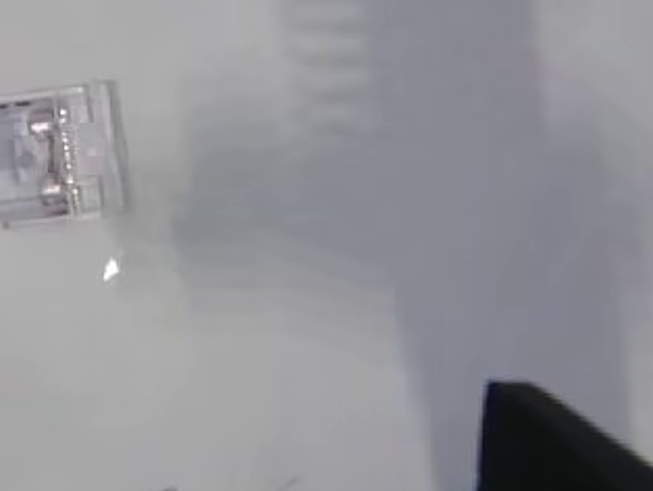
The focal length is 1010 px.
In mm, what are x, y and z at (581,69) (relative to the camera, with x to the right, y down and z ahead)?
(73, -51, 306)

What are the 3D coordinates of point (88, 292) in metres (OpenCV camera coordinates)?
(-0.070, 0.014, 0.293)

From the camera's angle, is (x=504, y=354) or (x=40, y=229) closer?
(x=40, y=229)

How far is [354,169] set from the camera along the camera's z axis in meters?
0.300

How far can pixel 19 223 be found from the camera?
28.6 centimetres

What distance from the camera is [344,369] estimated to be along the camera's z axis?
309mm

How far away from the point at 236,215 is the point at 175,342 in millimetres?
42

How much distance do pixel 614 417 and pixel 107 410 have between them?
155 millimetres

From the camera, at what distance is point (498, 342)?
316 mm

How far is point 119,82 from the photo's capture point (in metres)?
0.284

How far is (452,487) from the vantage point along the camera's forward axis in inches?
12.64

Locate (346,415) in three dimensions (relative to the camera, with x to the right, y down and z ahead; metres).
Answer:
(0.006, 0.052, 0.312)

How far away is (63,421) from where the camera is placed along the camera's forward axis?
298 mm

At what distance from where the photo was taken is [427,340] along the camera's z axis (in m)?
0.312

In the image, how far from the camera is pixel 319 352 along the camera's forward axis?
1.008ft

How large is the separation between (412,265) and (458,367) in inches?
1.37

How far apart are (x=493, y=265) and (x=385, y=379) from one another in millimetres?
47

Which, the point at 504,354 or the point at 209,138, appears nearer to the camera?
the point at 209,138

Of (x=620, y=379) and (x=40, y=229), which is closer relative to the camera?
(x=40, y=229)

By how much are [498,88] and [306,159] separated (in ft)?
0.193

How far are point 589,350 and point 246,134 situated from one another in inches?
4.86
